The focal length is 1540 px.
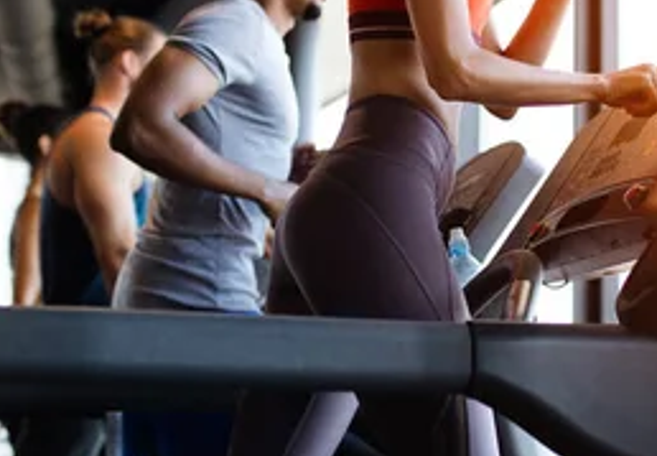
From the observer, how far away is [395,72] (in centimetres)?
166

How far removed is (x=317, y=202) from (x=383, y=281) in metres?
0.12

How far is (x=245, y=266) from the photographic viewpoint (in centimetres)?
229

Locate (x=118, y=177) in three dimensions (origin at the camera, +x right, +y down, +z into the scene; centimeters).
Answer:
(-41, -10, 297)

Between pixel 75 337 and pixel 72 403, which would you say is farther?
pixel 72 403

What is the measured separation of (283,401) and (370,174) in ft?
0.84

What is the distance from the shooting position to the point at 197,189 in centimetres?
224

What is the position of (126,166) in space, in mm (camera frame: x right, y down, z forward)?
(-393, -119, 2986)

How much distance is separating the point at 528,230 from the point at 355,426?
42 centimetres

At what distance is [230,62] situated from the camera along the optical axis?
223 centimetres

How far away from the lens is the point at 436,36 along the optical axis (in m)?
1.54

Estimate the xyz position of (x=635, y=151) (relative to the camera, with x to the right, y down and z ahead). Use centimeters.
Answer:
(31, -8, 155)

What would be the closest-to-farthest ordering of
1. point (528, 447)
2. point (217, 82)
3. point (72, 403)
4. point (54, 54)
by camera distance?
1. point (72, 403)
2. point (528, 447)
3. point (217, 82)
4. point (54, 54)

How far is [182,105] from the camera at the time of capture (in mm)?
2183

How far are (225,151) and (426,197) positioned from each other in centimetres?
71

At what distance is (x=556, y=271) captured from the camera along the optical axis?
169cm

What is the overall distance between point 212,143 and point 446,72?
780mm

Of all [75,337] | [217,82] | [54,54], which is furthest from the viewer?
[54,54]

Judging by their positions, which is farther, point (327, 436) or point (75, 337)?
point (327, 436)

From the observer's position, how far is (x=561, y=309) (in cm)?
456

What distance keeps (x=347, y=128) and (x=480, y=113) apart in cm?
384

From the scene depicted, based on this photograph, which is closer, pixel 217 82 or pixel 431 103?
pixel 431 103

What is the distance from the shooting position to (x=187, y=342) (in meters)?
1.11
